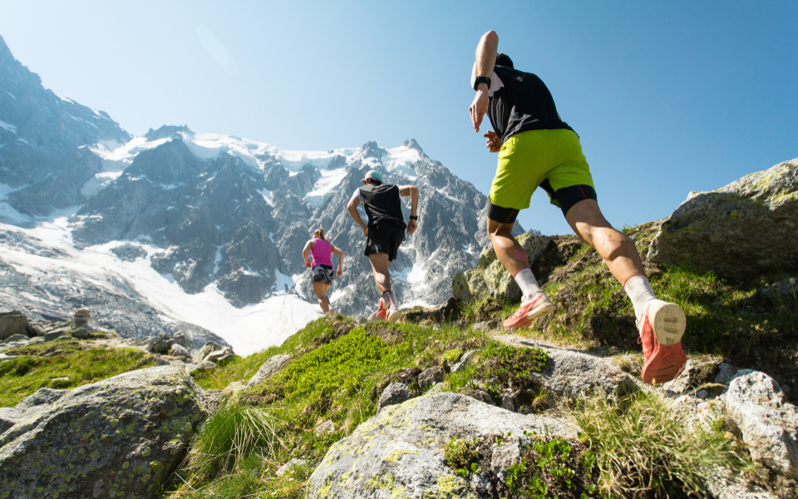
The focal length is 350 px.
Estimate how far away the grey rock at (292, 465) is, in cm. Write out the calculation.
Edge pixels: (275, 473), (305, 459)
True size ≈ 30.3 cm
Size in pixels = √((305 − 275)² + (473 − 459)²) = 33 px
Distance = focal length × true size ÷ size in pixels = 350 × 30.3 ÷ 33 = 321.4 cm
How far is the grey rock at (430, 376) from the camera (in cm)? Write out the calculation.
Edge pixels: (418, 384), (442, 369)
True size ≈ 31.2 cm
Size in pixels = √((442 − 418)² + (384 − 369)²) = 28 px
Distance = focal length × true size ÷ size in pixels = 350 × 31.2 ÷ 28 = 390.0 cm
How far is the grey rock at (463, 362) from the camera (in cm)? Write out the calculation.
Edge pixels: (450, 371), (475, 349)
True size ≈ 36.9 cm
Size in pixels = √((475 − 450)² + (371 − 349)²) = 33 px
Distance = focal length × true size ÷ size in pixels = 350 × 36.9 ÷ 33 = 391.4 cm
